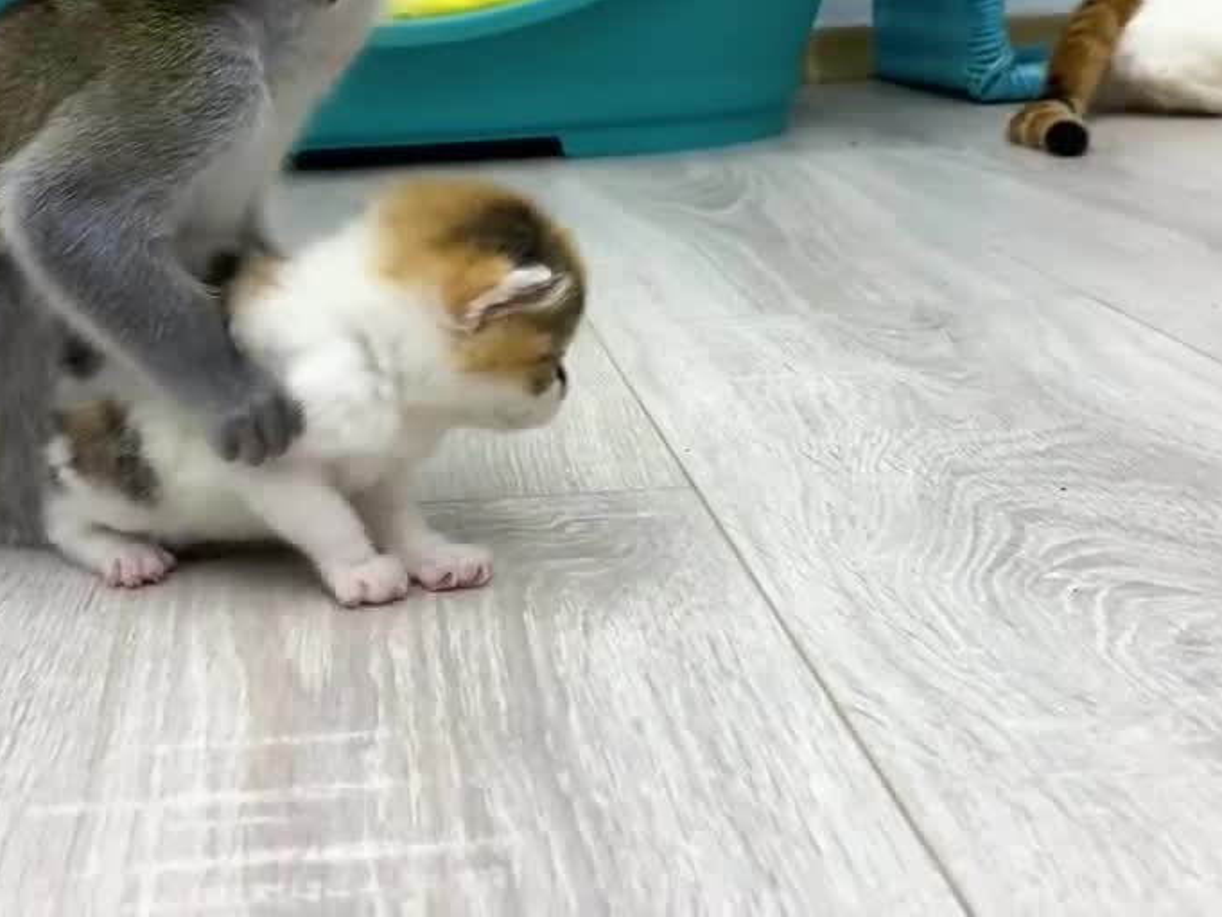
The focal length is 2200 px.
The teal plastic pet bed at <548, 47> lies at a distance from the calico kitten at <356, 386> of about 77.6 centimetres.
Edge to edge, the calico kitten at <356, 386> spans 10.7 centimetres.
Of the baby monkey at <133, 148> and the teal plastic pet bed at <548, 47>, the one farther from the camera is the teal plastic pet bed.
The camera's distance to the calico kitten at <356, 386> comes out to 58.7 centimetres.
